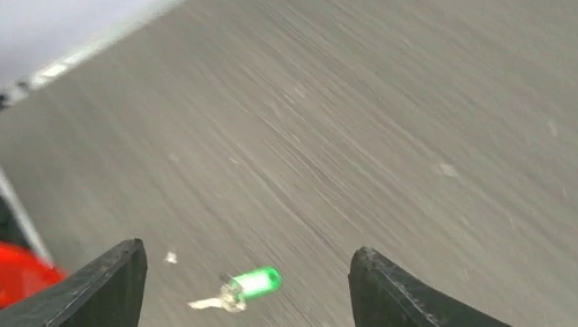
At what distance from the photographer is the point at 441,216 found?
49.6 cm

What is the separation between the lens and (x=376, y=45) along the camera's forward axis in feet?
2.06

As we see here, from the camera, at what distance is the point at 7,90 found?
2.175ft

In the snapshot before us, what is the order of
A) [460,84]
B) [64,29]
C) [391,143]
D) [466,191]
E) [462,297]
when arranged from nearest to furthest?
[462,297]
[466,191]
[391,143]
[460,84]
[64,29]

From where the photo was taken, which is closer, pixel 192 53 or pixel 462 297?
pixel 462 297

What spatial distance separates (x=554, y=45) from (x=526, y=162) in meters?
0.17

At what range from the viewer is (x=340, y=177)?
0.53 m

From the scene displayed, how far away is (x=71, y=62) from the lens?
0.66 meters

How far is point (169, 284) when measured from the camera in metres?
0.48

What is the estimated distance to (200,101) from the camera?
0.60 m

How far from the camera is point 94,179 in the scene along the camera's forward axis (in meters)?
0.55

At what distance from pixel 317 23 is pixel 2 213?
43.1 cm

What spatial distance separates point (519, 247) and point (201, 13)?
1.592 ft

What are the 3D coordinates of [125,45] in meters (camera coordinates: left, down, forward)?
(0.219, -0.157, 0.665)

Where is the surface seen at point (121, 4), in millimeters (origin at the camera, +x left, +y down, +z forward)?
(247, -235, 736)

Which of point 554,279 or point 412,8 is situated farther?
point 412,8

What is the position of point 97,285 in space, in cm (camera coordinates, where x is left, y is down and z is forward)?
(4.1, 2.7, 10.4)

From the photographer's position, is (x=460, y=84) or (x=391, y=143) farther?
(x=460, y=84)

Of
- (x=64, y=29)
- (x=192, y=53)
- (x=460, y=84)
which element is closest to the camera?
(x=460, y=84)

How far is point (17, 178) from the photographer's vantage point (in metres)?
0.56

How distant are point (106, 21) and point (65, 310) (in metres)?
0.72

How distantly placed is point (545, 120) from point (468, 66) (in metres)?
0.10

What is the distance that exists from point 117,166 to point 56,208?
8.1cm
